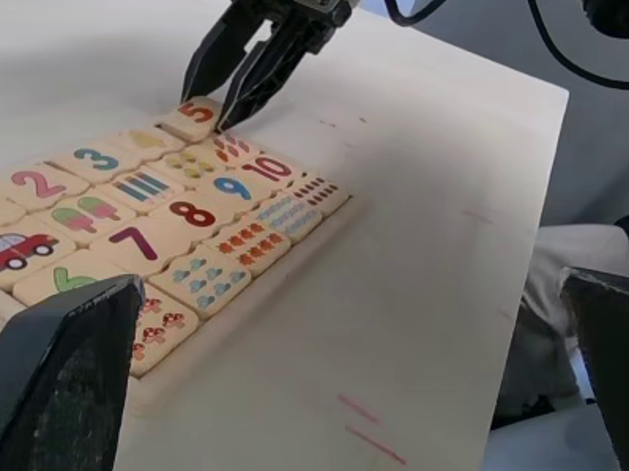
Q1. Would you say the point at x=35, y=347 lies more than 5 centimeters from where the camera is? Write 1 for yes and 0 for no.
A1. 1

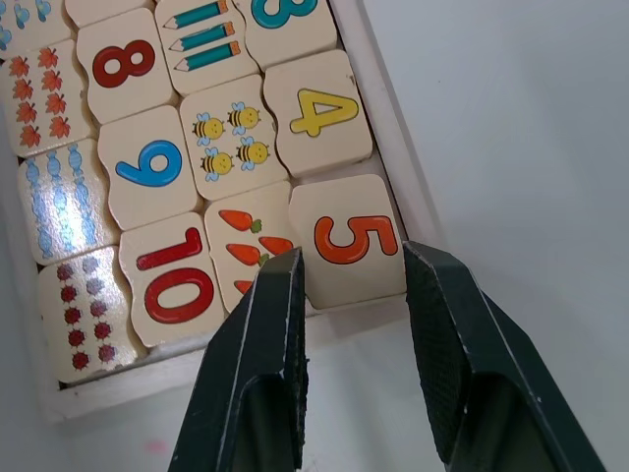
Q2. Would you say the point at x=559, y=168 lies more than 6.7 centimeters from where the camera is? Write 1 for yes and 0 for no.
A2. 1

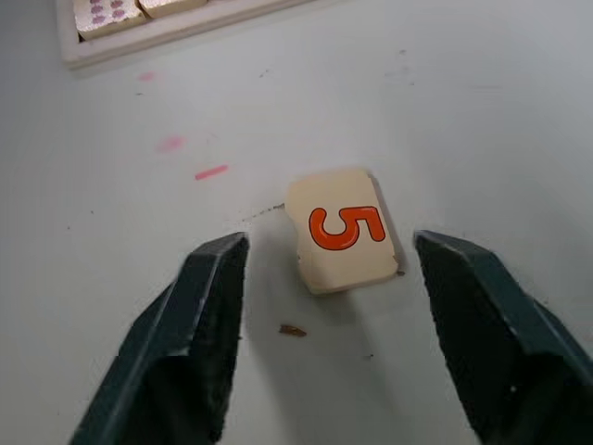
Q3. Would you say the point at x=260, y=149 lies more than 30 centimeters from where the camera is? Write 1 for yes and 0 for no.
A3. 0

